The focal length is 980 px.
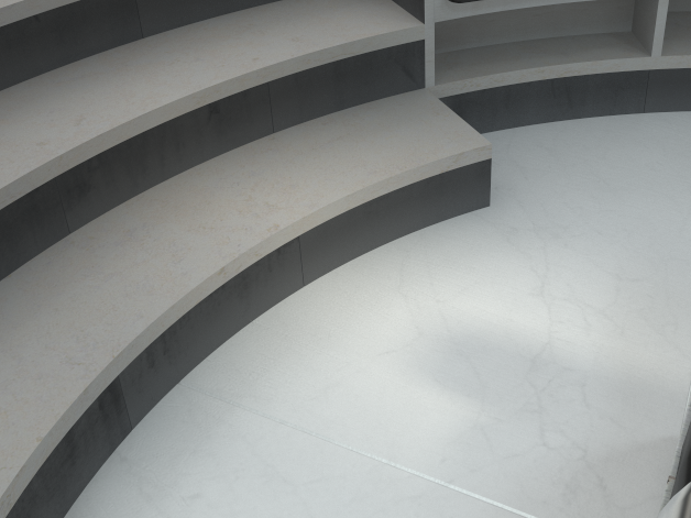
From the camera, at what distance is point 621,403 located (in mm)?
1798

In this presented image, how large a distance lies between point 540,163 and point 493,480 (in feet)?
3.66

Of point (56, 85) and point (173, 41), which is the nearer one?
point (56, 85)

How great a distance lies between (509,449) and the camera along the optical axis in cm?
172

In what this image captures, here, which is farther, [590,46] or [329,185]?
[590,46]

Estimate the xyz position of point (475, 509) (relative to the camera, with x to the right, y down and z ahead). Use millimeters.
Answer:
(218, 420, 1616)

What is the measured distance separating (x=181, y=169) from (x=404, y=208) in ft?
1.68

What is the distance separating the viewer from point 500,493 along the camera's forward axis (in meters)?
1.64

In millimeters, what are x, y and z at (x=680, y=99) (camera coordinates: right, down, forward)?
(959, -458, 2729)

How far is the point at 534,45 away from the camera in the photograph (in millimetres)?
2748

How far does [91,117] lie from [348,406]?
832 millimetres

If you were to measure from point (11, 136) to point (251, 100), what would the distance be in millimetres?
535

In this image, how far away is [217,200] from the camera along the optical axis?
2.14 metres

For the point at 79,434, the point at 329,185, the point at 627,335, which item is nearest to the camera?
the point at 79,434

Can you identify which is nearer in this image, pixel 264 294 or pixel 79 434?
pixel 79 434

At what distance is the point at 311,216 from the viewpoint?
82.1 inches

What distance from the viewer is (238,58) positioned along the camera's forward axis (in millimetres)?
2327

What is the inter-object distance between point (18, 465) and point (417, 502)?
63 cm

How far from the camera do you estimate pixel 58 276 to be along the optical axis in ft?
6.36

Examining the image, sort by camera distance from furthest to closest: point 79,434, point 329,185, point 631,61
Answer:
1. point 631,61
2. point 329,185
3. point 79,434

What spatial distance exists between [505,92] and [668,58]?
472 millimetres

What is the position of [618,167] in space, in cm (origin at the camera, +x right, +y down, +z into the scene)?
(72, -24, 251)

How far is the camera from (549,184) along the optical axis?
2.46 m
